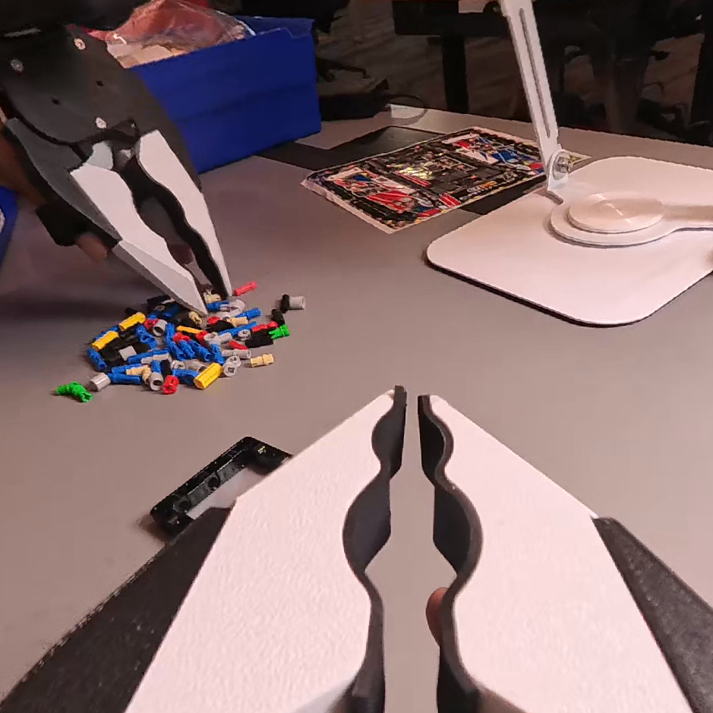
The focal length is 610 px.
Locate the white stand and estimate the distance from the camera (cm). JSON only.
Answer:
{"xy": [619, 261], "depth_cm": 37.2}

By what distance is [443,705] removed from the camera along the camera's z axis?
0.073 m

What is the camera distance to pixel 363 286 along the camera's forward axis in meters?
0.414

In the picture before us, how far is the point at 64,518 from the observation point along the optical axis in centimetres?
27.7

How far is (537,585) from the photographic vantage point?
0.250ft

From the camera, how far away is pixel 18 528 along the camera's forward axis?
0.277m

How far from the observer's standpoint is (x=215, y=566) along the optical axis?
0.275 feet

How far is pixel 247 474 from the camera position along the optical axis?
0.278 meters

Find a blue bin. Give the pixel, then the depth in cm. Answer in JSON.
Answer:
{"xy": [233, 87], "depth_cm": 66.6}
